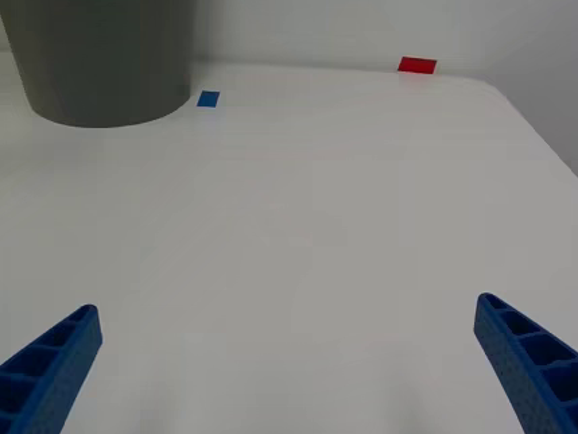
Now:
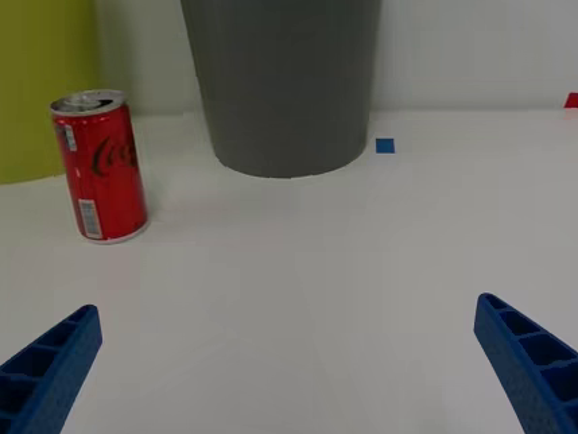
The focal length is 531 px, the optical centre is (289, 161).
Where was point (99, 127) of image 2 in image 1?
out of view
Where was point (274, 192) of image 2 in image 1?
[78, 142]
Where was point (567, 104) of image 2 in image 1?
[400, 67]
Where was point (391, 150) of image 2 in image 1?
[213, 104]
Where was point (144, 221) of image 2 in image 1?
out of view
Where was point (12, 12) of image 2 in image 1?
out of view
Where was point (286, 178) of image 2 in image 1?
[97, 129]
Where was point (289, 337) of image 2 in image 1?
[36, 293]
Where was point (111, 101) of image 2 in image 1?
out of view
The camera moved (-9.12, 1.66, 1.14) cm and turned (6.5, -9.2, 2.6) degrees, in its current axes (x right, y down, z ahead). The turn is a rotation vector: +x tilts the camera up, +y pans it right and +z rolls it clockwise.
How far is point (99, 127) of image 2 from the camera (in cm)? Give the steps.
Match in image 1: out of view, so can't triangulate
Estimated depth ≈ 35.2 cm
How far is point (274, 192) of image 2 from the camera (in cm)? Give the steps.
Match in image 1: (78, 142)
Lens distortion: small
With the camera's turn undone = (78, 142) rotated by (-6.5, 9.2, -2.6) degrees = (172, 209)
Parallax in x = 172 - 274 = -102 px
Pixels from centre = 172 - 289 = -117 px
Depth = (focal length × move right - pixels from centre × move ahead) / parallax = (531 × (-9.12) - (-117) × 1.14) / (-102) = (-4842.72 - (-133.38)) / (-102) = -4709.34 / (-102) = 46.2 cm
